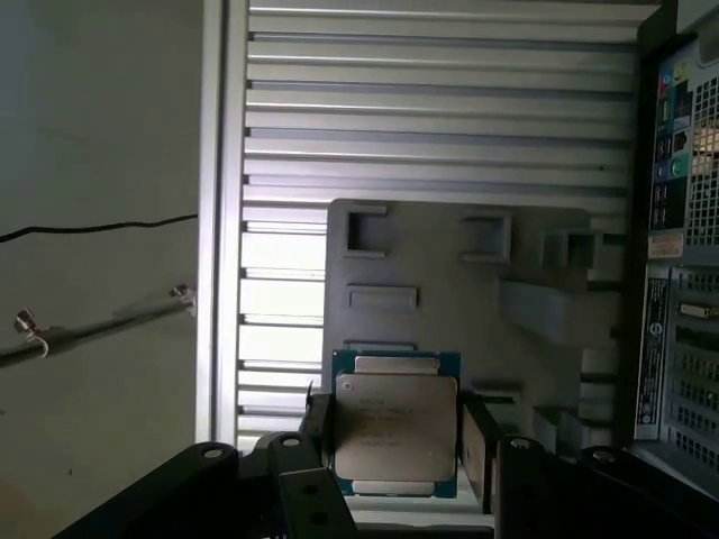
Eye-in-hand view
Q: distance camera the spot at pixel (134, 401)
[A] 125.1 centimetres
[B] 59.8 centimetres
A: [A]
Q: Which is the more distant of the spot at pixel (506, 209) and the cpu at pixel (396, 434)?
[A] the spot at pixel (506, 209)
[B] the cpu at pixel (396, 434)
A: [A]
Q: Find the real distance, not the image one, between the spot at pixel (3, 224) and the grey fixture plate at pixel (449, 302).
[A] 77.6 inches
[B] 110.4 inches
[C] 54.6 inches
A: [C]
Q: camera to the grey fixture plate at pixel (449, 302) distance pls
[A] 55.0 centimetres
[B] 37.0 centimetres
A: [B]
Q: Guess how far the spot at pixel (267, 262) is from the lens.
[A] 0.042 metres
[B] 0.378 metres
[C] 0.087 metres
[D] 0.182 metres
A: [B]
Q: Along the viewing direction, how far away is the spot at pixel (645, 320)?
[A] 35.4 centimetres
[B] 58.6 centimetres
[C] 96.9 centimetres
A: [A]
